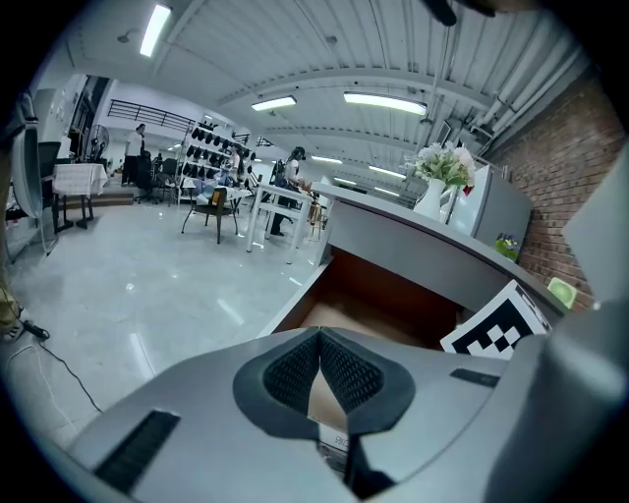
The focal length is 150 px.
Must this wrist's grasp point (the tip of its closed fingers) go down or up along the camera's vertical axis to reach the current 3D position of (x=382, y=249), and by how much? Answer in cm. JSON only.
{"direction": "up", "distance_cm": 6.0}

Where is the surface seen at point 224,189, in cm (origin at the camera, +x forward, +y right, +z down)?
(132.4, -96.5, -66.9)

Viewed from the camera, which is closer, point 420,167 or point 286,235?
point 420,167

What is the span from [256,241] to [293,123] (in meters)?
3.716

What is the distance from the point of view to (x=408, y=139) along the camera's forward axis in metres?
2.536

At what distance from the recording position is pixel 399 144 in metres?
2.730

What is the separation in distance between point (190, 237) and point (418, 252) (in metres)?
2.148

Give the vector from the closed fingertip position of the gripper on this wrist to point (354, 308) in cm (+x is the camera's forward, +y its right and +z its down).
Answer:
(23.1, 8.1, 8.2)

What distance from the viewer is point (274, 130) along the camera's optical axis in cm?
364.4

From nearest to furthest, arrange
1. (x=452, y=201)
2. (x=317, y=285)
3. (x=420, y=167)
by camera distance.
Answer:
(x=317, y=285), (x=420, y=167), (x=452, y=201)

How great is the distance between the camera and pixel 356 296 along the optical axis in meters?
0.355

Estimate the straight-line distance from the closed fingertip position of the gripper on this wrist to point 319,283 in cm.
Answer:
19.2

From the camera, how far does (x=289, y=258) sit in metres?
1.717

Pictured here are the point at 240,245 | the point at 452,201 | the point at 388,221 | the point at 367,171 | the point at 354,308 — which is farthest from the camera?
the point at 367,171

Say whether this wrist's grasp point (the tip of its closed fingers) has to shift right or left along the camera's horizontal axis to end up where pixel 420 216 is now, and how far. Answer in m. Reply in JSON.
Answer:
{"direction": "right", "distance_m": 0.113}

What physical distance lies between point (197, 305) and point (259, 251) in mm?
1096

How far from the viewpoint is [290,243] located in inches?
97.53

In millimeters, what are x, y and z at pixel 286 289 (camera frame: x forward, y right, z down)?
(1268, -273, 318)

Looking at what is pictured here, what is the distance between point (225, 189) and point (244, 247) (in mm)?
730

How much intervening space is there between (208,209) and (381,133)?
3.776m

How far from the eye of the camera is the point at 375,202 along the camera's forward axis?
0.594ft

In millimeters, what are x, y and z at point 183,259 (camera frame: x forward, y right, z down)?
(1084, -1227, 60)

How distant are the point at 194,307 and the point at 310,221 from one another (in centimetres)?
299.5

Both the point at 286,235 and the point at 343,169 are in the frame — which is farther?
the point at 343,169

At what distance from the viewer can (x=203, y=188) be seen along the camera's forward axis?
1.258 m

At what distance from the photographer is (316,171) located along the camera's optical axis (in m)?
4.313

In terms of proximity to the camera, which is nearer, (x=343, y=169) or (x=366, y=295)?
(x=366, y=295)
